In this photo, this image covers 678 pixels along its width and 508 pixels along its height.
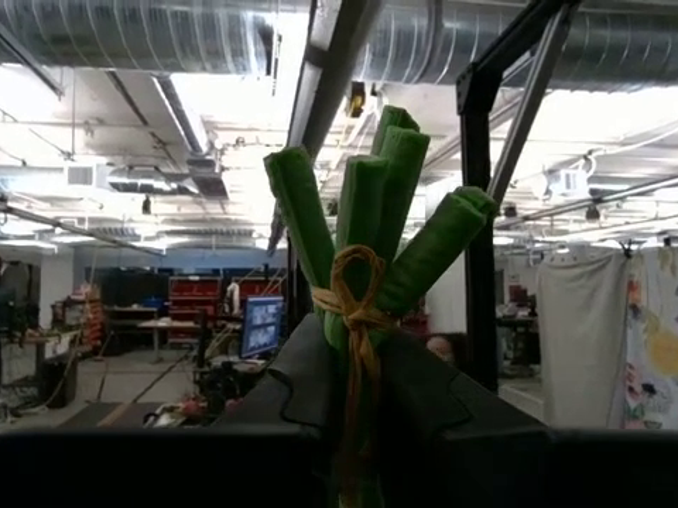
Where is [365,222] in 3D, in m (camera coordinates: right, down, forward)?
(0.005, -0.006, 0.093)

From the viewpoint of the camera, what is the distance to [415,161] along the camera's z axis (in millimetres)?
97

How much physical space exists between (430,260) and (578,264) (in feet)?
11.587

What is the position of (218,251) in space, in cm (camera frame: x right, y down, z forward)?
(-163.7, -2.8, 611.5)

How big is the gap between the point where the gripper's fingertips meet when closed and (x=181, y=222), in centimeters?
632.2

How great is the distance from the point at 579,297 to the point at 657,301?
60.4 centimetres

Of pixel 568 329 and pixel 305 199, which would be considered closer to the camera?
pixel 305 199

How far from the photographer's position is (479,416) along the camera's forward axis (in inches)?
2.44

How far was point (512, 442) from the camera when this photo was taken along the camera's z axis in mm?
42

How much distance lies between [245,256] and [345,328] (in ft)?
20.218

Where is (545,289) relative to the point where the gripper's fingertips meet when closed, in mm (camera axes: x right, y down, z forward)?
(1559, 253, 3424)

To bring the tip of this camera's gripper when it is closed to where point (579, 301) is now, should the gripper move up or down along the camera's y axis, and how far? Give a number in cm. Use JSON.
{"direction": "down", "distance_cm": 30.2}

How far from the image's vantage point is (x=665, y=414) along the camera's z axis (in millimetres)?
2473

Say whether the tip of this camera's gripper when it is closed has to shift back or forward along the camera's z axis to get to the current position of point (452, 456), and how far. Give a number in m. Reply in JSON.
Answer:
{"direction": "back", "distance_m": 0.058}

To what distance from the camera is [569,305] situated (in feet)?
10.717

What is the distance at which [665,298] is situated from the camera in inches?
99.88

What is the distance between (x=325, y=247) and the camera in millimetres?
98

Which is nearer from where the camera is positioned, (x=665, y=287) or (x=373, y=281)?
(x=373, y=281)

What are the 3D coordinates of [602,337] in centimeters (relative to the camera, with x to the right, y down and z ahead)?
(166.1, 53.2, 295.4)

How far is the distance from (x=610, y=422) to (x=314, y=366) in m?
3.351

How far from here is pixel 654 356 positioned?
8.432 feet

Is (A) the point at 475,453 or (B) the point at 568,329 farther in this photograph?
(B) the point at 568,329

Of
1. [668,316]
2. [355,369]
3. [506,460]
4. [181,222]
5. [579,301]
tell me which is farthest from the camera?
[181,222]

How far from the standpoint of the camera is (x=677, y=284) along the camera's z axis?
2481 mm

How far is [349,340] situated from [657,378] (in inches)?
121.06

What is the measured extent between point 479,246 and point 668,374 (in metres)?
2.434

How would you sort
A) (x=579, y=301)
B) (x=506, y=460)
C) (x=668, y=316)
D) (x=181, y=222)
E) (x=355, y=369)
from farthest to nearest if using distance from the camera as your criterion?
(x=181, y=222), (x=579, y=301), (x=668, y=316), (x=355, y=369), (x=506, y=460)
